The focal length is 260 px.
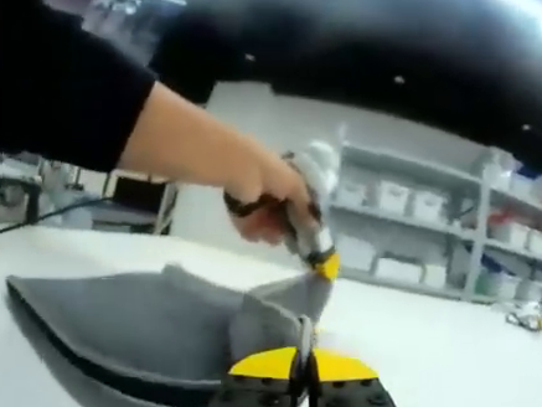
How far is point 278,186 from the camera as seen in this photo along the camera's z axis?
0.31 m

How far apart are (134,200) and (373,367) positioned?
3.83 meters

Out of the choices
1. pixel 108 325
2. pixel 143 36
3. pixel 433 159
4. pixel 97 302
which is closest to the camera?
pixel 108 325

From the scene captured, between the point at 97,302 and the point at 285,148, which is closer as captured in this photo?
the point at 97,302

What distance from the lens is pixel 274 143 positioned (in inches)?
118.19

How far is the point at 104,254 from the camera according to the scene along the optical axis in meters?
0.50

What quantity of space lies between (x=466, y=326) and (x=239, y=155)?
0.65 m

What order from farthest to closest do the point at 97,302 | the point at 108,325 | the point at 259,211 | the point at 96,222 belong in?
1. the point at 96,222
2. the point at 259,211
3. the point at 97,302
4. the point at 108,325

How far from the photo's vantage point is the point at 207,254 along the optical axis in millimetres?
922

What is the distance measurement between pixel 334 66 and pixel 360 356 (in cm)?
284.1

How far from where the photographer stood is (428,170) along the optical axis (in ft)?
7.06

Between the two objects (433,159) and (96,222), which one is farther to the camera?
(433,159)

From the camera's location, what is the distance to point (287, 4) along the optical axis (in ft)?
6.11

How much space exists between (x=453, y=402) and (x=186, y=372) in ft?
0.85

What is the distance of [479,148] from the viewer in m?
2.56

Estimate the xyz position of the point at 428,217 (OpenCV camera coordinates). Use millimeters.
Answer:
(1349, 97, 1986)

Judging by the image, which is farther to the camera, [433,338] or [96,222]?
[96,222]

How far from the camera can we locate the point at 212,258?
85.0cm

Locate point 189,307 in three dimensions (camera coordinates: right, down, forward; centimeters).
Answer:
(-11.1, 13.4, 31.9)

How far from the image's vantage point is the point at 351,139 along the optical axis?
2878 mm

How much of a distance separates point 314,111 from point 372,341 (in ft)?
9.82

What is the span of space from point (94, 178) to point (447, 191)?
5.28 m

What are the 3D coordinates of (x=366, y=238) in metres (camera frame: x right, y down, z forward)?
(1.014, 0.368, 2.664)
